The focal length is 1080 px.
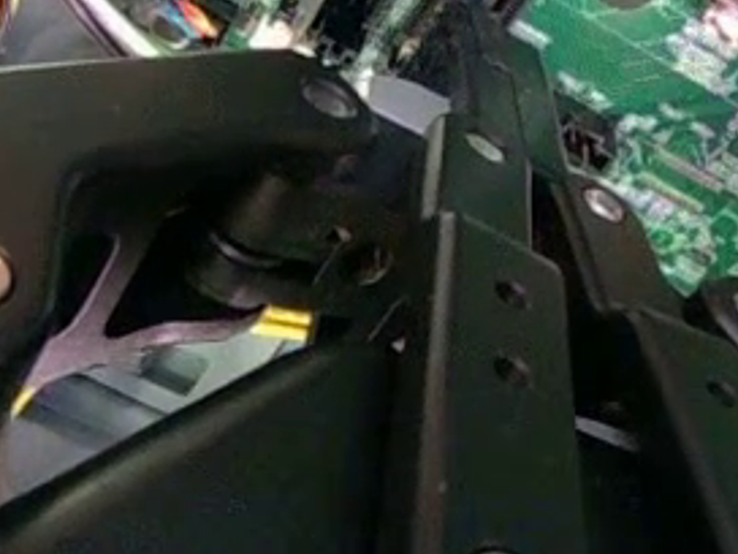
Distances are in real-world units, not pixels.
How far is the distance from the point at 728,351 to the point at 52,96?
0.068m

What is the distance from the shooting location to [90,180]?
9.3 centimetres

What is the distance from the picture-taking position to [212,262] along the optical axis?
0.115 meters

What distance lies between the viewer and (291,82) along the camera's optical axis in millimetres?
116

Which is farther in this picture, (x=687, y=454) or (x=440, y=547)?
(x=687, y=454)

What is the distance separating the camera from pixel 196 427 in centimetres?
7.7

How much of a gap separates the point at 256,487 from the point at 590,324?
4.8 centimetres

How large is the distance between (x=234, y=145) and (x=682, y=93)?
11.0cm

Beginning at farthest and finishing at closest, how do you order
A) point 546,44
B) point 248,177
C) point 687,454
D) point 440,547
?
point 546,44
point 248,177
point 687,454
point 440,547

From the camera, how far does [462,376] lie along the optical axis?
8.3cm

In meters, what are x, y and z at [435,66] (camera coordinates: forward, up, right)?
(0.184, 0.036, 0.012)

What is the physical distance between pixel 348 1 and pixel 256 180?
7.2 centimetres

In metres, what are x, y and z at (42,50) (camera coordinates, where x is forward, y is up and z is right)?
(0.210, 0.045, -0.065)

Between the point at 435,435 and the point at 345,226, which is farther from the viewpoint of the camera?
the point at 345,226

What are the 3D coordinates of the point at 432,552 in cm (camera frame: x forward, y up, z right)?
(6.8, -1.7, 0.4)

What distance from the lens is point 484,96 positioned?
139 millimetres

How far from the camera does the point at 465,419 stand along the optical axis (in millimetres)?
79

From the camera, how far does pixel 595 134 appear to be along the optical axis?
0.195m

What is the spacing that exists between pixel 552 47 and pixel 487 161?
7.0cm

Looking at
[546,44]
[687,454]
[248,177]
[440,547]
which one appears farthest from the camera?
[546,44]

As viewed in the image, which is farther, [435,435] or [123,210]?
[123,210]

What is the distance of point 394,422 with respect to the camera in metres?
0.084

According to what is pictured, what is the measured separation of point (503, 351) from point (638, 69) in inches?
4.44
